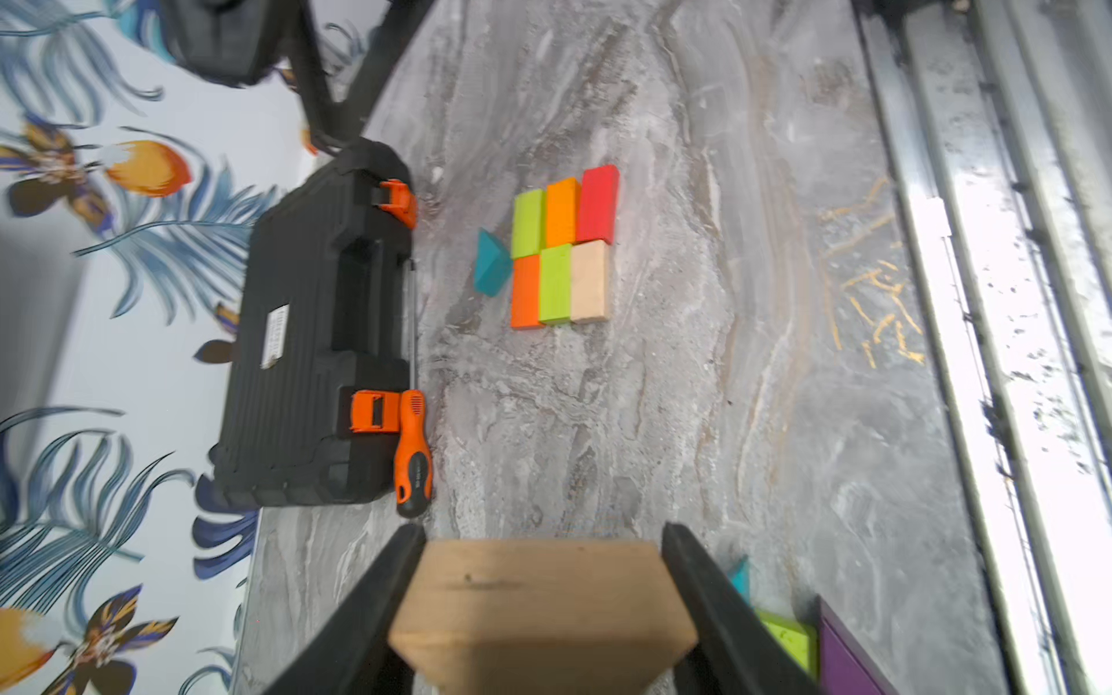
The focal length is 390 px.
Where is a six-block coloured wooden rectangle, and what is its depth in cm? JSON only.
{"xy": [562, 253], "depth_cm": 32.5}
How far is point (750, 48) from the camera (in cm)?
28.6
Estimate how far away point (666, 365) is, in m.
0.28
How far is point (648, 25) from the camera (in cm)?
33.8
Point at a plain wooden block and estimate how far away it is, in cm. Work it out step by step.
Position in the image: (541, 606)
Endpoints: (395, 617), (690, 617)
Span in the image = 690 - 395 = 295 px
Real span: about 5.0 cm
Depth = focal length * real span / span in the image = 390 * 5.0 / 295 = 6.6 cm
